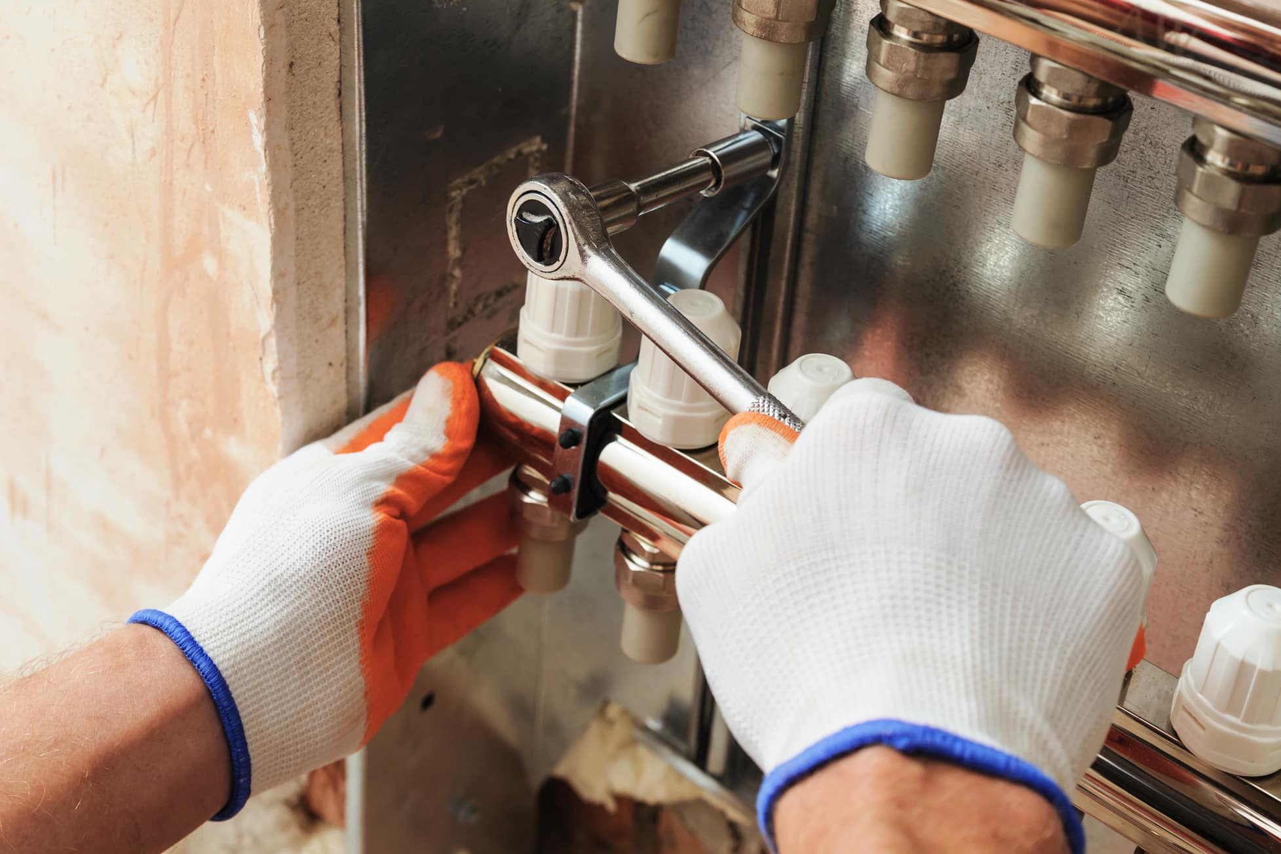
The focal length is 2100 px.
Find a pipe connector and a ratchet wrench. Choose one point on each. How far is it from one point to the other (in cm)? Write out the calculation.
Pipe connector: at (1225, 214), depth ≈ 55.7 cm
Ratchet wrench: at (593, 261), depth ≈ 63.5 cm
Gap in the image plane ≈ 17.2 cm
Depth gap = 63.5 - 55.7 = 7.8 cm
Distance = √(gap in the image plane² + depth gap²) = √(17.2² + 7.8²) = 18.9 cm
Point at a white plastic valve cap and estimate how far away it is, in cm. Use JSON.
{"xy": [1249, 682], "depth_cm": 59.6}
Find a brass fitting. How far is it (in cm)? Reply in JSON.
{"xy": [913, 84], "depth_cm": 60.1}
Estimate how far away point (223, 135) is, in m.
0.662
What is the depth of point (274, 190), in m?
0.662
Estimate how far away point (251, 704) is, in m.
0.645
